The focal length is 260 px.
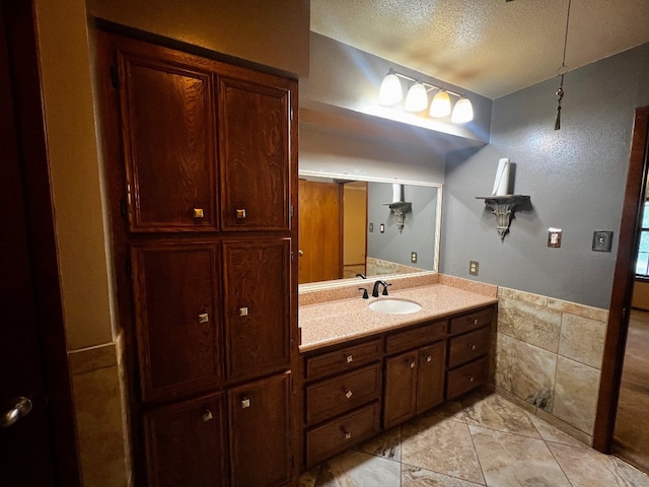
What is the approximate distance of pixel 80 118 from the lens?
29.8 inches

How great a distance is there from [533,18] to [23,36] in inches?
76.5

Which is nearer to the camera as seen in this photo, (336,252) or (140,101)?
(140,101)

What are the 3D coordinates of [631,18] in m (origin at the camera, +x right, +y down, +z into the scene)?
(1.46, -1.07, 1.25)

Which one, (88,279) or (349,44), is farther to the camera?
(349,44)

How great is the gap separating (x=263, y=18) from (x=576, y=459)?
2865 millimetres

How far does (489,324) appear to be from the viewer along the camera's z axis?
213 cm

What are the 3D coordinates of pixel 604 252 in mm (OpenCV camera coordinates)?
(1698, 52, 1588)

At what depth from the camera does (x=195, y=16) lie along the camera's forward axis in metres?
0.90

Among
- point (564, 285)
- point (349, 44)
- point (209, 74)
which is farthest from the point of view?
point (564, 285)

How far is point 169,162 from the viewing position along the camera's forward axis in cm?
93

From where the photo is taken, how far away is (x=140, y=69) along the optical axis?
871mm

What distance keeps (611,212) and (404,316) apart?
4.46ft

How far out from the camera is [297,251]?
1.23m

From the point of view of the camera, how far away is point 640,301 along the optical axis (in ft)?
13.6

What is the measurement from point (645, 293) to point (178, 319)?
252 inches

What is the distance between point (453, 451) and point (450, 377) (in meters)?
0.45

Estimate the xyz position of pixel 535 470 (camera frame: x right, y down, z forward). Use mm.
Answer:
(1228, 1316, 1522)

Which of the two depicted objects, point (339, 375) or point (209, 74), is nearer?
point (209, 74)

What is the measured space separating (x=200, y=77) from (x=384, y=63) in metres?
1.16

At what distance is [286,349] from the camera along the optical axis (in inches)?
48.5

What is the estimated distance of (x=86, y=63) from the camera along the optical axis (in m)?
0.75

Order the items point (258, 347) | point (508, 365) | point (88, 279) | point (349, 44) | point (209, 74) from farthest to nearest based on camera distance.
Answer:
point (508, 365)
point (349, 44)
point (258, 347)
point (209, 74)
point (88, 279)
